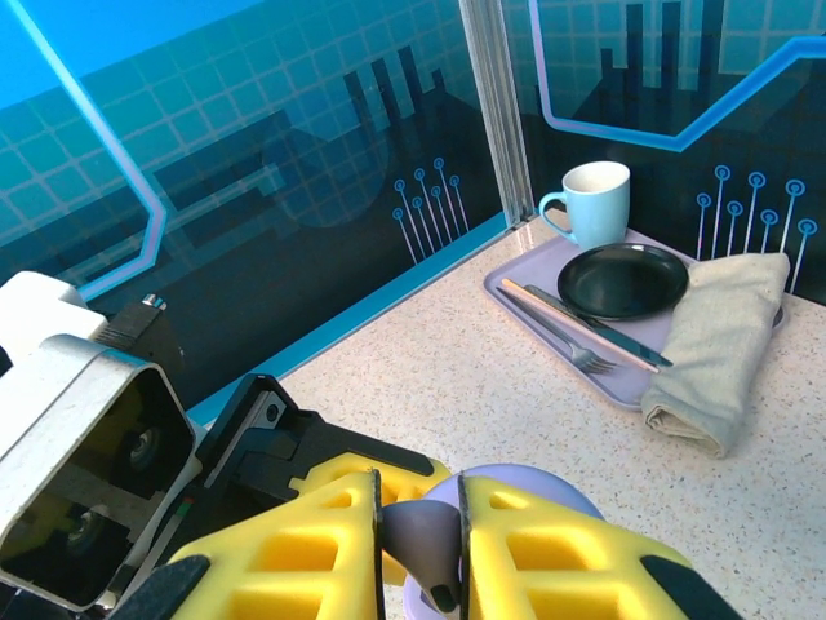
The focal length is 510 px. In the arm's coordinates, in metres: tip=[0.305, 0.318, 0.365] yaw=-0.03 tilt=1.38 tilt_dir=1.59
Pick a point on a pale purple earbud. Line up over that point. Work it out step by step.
Pale purple earbud: at (426, 549)
Spot straight below the gripper: (422, 502)
Error right in the picture: about 0.001 m
Error up in the picture: about -0.010 m
Picture right, in the arm's axes = (cos(yaw), sin(yaw)) = (cos(-0.03), sin(-0.03)) = (1.000, -0.030)
Picture up, in the arm's axes = (-sin(yaw), cos(yaw)) = (0.030, 1.000)
Move = error right * picture right + error up * picture up = 0.001 * (1.000, -0.030) + (-0.010) * (0.030, 1.000) = (0.001, -0.010) m
Target = tip + move = (0.305, 0.318) + (0.001, -0.010) = (0.306, 0.308) m
Distance to move = sqrt(0.001^2 + (-0.010)^2) = 0.010 m
Lined up before the move (within 0.02 m)? 0.010 < 0.02, so yes
